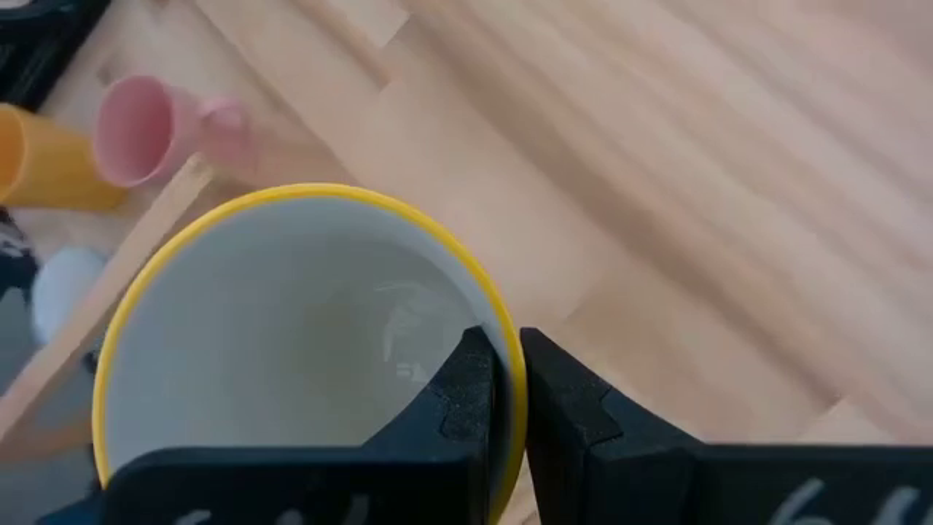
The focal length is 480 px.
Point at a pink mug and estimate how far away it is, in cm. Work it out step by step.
Position in the image: (161, 124)
Edge pixels: (93, 136), (246, 115)
Apparent span = sqrt((246 - 93)^2 + (136 - 115)^2) = 154 px
Real span: about 11.6 cm
Distance = focal length * real span / apparent span = 480 * 11.6 / 154 = 36.2 cm
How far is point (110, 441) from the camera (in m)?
0.091
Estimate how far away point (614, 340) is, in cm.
33.5
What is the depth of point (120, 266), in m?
0.256
